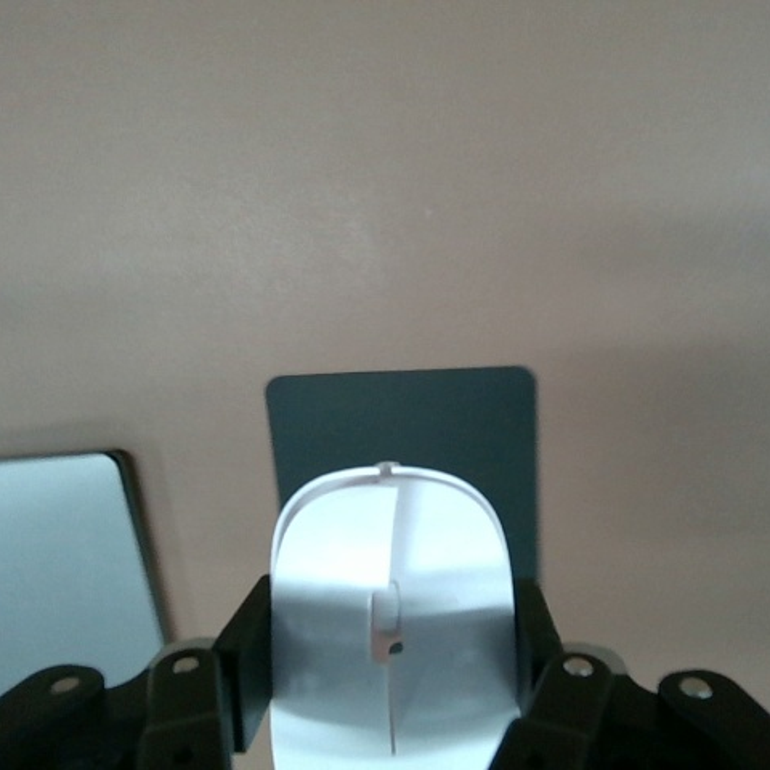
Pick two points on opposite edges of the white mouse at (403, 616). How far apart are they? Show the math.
Actual span ≈ 5.2 cm
Edge pixels: (273, 616), (512, 616)
Span in the image = 512 − 273 = 239 px
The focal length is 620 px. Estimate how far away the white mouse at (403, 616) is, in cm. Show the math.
Depth = focal length × actual span ÷ span in the image = 620 × 5.2 ÷ 239 = 13.5 cm
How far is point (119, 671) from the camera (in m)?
0.424
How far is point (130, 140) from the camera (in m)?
0.352
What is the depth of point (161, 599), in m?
0.419
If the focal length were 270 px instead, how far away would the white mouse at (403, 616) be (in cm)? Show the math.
Depth = focal length × actual span ÷ span in the image = 270 × 5.2 ÷ 239 = 5.9 cm
